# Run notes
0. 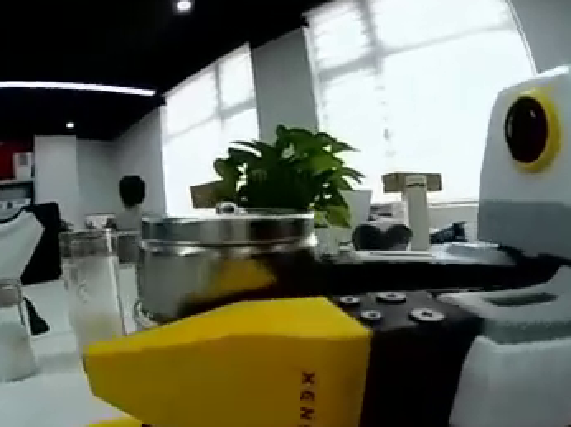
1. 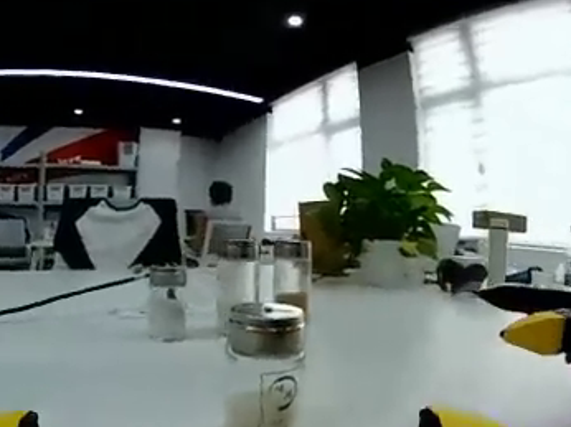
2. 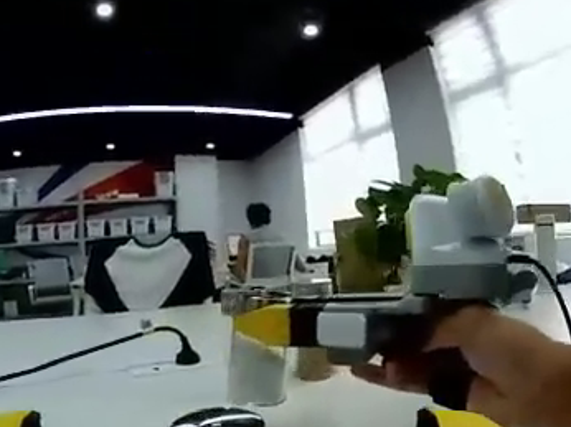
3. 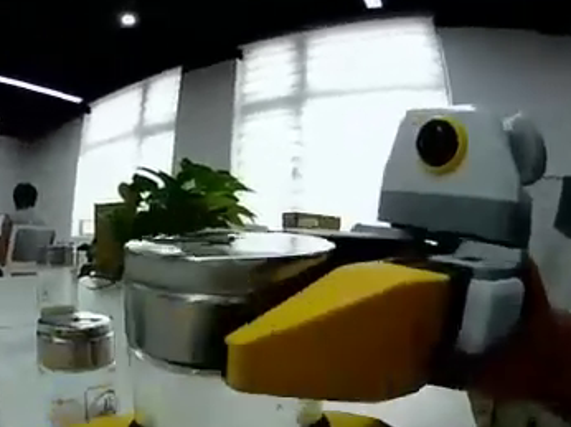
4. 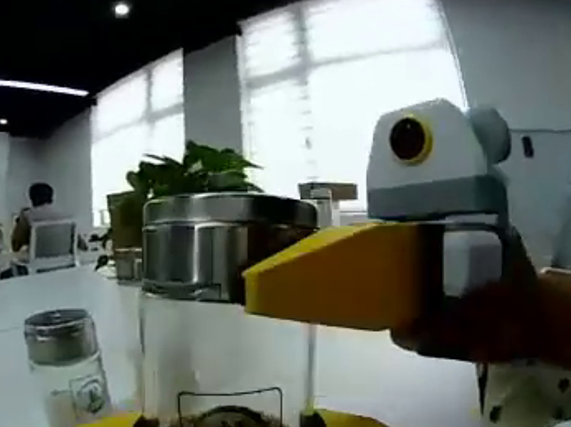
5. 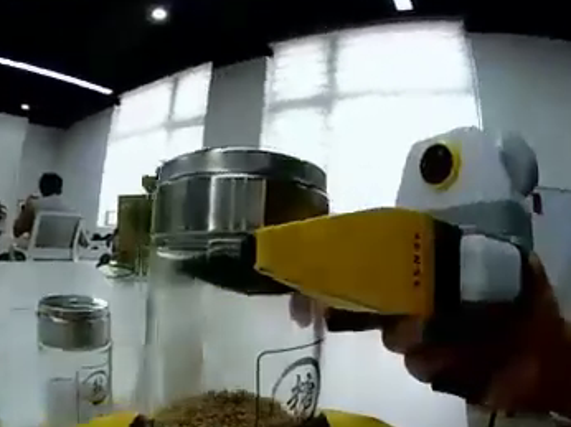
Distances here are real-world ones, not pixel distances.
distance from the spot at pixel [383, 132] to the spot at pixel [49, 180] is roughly 265 cm
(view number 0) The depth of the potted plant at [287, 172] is 86 cm.
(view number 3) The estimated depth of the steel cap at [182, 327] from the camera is 7 cm.
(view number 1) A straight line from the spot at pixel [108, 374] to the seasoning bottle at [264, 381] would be 18 cm long.
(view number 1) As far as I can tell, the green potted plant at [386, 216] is 94 cm from the camera.
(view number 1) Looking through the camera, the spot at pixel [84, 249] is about 106 cm away.
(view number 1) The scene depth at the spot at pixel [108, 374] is 25 cm.
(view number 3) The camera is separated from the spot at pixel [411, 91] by 230 cm.
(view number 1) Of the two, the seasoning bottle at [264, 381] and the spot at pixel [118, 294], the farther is the spot at pixel [118, 294].
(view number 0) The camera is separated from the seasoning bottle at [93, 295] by 26 cm.
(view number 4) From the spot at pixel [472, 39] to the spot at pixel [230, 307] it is 258 cm.
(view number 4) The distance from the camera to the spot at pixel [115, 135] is 365 cm.
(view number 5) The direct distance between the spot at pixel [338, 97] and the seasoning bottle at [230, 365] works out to 272 cm.
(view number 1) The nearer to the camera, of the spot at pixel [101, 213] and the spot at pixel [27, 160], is the spot at pixel [101, 213].
